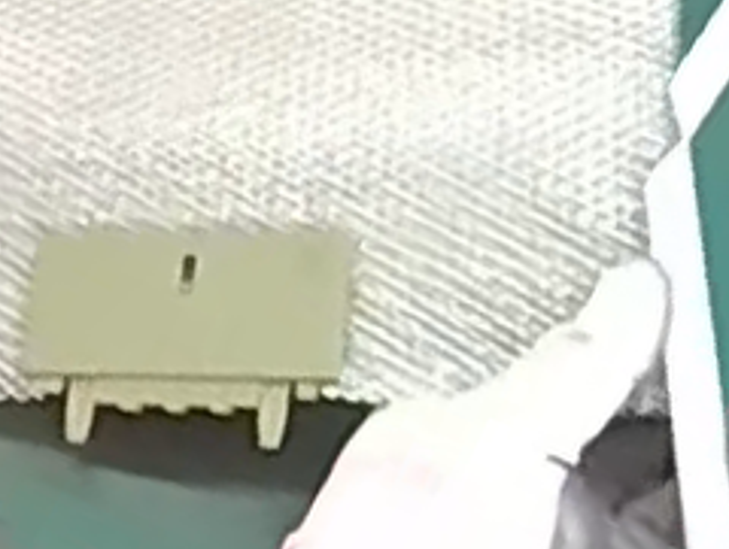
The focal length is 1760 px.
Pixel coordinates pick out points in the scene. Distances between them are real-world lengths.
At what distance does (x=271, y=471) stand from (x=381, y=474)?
0.04 meters

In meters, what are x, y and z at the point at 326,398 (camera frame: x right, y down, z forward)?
(-0.010, 0.031, 0.449)

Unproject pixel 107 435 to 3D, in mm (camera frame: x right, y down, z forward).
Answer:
(-68, 42, 464)

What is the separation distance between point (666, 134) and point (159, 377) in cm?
14.4

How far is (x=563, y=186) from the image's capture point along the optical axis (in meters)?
0.46

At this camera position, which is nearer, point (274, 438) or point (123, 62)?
point (274, 438)

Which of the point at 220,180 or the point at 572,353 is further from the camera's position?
the point at 220,180

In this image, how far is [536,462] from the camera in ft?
1.35

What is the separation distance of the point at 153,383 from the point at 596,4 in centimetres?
15.7

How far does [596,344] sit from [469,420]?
36 millimetres

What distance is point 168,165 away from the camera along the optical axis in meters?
0.48

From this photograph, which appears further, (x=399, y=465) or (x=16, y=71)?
(x=16, y=71)

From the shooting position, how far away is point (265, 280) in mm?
460

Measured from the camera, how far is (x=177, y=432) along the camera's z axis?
0.46m

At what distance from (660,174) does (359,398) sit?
94mm

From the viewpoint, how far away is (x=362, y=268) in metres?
0.46

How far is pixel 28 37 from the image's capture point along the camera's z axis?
1.673ft

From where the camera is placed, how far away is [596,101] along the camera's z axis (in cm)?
46.5

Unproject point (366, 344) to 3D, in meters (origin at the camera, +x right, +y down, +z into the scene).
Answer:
(0.000, 0.018, 0.454)

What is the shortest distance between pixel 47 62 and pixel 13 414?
10.5 cm

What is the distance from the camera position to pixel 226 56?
19.51 inches
